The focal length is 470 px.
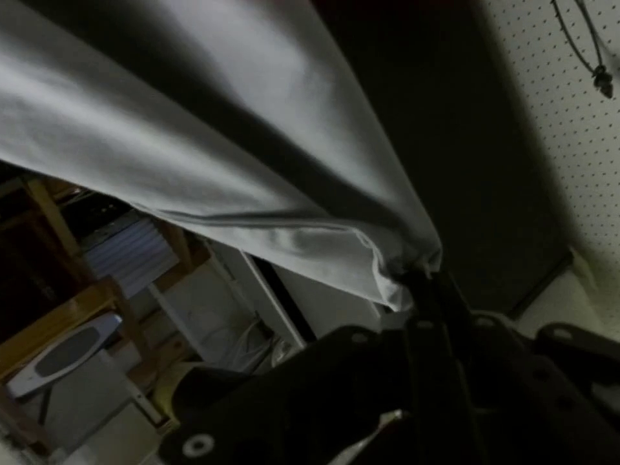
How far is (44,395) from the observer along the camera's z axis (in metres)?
1.899

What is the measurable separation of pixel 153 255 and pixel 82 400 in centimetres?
64.8

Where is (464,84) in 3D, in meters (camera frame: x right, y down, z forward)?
(0.298, -0.285, 0.896)

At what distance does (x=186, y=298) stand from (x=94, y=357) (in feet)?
1.519

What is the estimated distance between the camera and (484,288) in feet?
2.879

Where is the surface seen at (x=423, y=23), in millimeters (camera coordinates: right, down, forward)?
(212, -387, 866)

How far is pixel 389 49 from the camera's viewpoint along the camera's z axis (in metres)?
0.830

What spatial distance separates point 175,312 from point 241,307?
335 millimetres

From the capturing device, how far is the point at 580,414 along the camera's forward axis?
0.258ft

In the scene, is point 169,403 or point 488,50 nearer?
point 488,50

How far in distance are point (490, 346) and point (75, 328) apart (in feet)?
6.130

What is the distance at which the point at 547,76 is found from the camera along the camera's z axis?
861 millimetres

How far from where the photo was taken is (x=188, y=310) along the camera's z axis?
2334 mm

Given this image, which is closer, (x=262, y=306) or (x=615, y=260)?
(x=615, y=260)

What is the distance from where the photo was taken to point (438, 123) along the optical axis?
0.862 meters

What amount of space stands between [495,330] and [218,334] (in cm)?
238.8

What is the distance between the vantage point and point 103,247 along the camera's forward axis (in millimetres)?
2042

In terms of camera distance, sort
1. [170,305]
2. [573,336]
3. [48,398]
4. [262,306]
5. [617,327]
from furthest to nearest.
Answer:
[170,305] → [48,398] → [262,306] → [617,327] → [573,336]

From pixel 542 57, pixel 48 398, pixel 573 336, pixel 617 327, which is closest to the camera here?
pixel 573 336

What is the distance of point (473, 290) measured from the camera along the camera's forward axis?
2.843 feet

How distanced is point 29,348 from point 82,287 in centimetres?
38.6

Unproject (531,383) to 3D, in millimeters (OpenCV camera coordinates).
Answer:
(44, 30, 90)

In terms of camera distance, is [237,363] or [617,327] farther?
[237,363]
